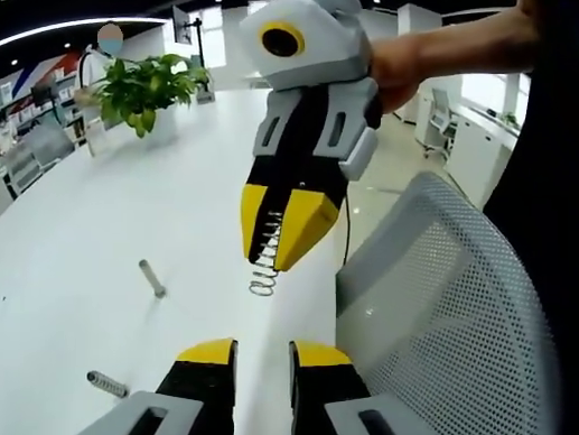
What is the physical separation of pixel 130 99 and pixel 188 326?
639 mm

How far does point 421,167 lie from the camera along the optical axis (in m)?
2.48

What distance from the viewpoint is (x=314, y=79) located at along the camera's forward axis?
0.14 meters

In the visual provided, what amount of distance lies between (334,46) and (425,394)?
0.26m

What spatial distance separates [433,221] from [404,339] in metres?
0.11

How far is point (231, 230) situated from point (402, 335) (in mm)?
275

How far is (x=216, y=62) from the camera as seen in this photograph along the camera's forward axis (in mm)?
4322

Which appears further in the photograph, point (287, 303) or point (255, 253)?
point (287, 303)

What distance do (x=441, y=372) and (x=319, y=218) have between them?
0.17 metres

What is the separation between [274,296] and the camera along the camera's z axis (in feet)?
0.87

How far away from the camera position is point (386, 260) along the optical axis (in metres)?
0.24

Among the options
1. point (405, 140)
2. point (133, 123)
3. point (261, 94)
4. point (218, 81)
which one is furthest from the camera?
point (218, 81)

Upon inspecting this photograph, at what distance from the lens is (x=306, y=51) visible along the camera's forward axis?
118mm

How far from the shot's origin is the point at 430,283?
0.18 metres

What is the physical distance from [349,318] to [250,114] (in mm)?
896

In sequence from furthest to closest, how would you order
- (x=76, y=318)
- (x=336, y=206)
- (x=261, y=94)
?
(x=261, y=94), (x=76, y=318), (x=336, y=206)

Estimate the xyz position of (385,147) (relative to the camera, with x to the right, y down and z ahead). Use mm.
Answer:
(1291, -938, 2887)

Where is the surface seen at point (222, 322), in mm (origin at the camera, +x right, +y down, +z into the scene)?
(-72, 114, 234)

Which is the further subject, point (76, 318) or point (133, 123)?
point (133, 123)

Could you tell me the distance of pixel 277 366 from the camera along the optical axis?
0.20 meters

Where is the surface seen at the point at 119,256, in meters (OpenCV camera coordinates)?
(-0.265, 0.057, 0.298)

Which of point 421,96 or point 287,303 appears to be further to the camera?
point 421,96

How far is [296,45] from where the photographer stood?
0.376 ft
